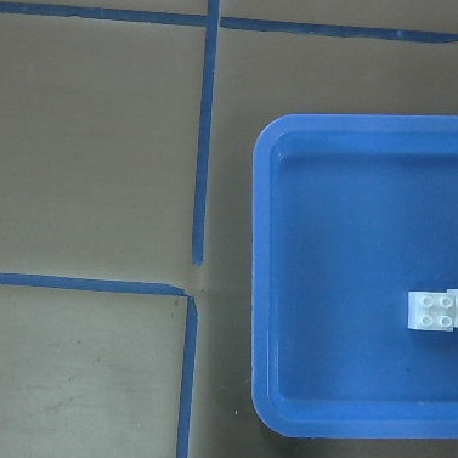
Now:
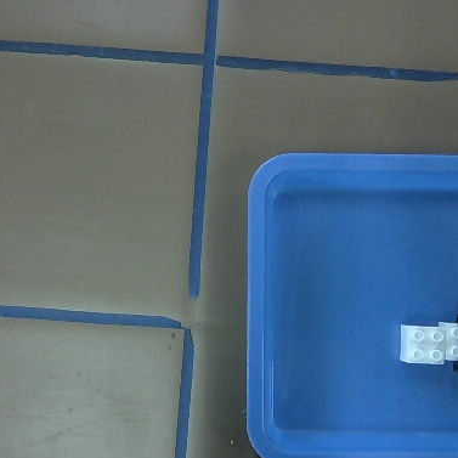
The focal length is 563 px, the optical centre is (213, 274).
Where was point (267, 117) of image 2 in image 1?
[272, 79]
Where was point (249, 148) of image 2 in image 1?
[253, 111]
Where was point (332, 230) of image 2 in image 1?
[338, 194]
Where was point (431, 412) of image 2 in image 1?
[440, 380]
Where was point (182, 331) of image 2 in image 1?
[185, 298]
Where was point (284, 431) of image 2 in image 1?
[290, 400]
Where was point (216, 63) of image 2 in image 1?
[220, 25]
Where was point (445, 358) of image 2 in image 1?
[454, 325]
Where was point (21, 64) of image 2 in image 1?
[20, 27]
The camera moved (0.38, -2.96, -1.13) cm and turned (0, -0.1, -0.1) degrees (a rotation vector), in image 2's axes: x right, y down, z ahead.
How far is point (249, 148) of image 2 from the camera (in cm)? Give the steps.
Match in image 1: (253, 111)
Lens distortion: small
Corrected for the turn = (253, 111) rotated by (0, 0.1, 0.1) degrees = (254, 111)
Shift in y = 111 - 148 = -37 px
Pixels from centre = 111 - 274 = -163 px
Depth = (focal length · move down - pixels from centre · move ahead) / shift = (563 · (-2.96) - (-163) · (-1.13)) / (-37) = (-1666.48 - 184.19) / (-37) = -1850.67 / (-37) = 50.0 cm
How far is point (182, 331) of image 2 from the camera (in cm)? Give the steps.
Match in image 1: (185, 298)
Lens distortion: small
Corrected for the turn = (185, 298) rotated by (0, 0.1, 0.1) degrees = (186, 298)
Shift in y = 298 - 331 = -33 px
Pixels from centre = 298 - 274 = 24 px
Depth = (focal length · move down - pixels from centre · move ahead) / shift = (563 · (-2.96) - 24 · (-1.13)) / (-33) = (-1666.48 - (-27.12)) / (-33) = -1639.36 / (-33) = 49.7 cm
